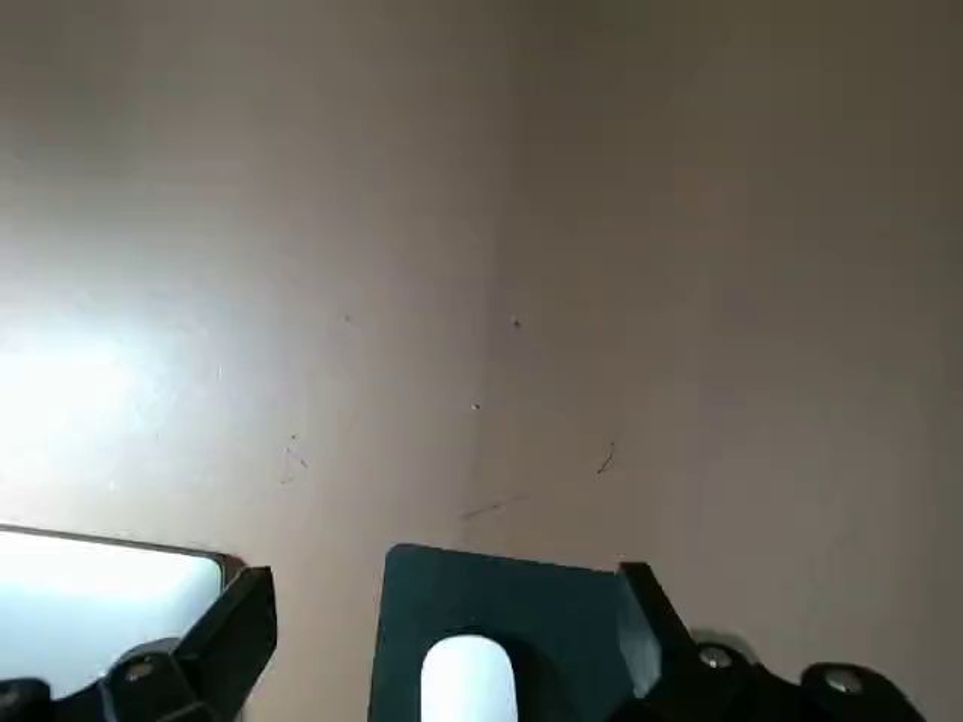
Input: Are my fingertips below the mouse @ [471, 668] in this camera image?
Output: no
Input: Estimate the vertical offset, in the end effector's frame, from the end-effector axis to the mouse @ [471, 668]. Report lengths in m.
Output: down 0.144 metres
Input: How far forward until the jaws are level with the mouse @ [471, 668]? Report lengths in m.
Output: 0.168 metres
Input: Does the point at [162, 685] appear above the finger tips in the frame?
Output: no
